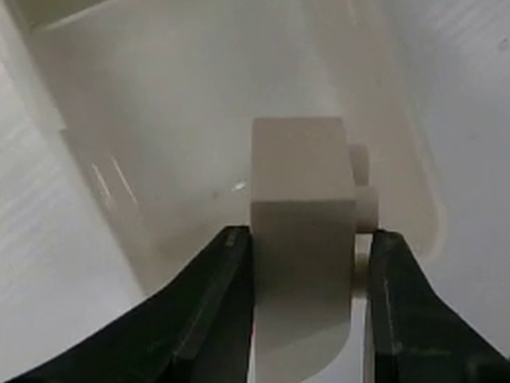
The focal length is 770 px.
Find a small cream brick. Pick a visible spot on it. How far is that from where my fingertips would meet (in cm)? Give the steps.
Where the fingertips would meet: pixel (294, 248), depth ≈ 14.9 cm
Small cream brick: pixel (297, 199), depth ≈ 13.3 cm
Ahead = object depth − fingertip depth = 13.3 − 14.9 = -1.6 cm
Right of the fingertips ≈ 0.1 cm
Down from the fingertips ≈ -1.0 cm
Straight-line distance = √(ahead² + right² + down²) = √((-1.6)² + 0.1² + (-1.0)²) = 1.9 cm
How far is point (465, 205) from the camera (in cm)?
31.7
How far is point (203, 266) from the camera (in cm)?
12.0
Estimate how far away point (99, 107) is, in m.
0.255
